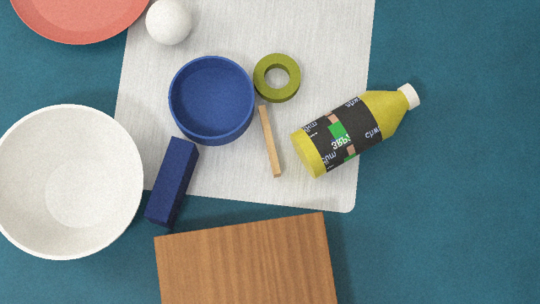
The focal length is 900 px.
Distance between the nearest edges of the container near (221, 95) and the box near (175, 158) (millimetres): 12
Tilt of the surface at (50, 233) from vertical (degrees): 34
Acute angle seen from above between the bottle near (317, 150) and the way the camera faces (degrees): 61
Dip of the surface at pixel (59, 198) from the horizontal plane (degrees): 0
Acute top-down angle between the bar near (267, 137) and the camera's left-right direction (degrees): 77
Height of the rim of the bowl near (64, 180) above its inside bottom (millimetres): 85
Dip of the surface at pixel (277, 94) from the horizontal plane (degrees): 2
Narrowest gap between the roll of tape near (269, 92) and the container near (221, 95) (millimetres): 4
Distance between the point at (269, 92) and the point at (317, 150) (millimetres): 107
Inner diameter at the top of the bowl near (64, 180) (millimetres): 168
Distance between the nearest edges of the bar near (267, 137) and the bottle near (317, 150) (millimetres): 20
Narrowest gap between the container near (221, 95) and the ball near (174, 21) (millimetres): 34
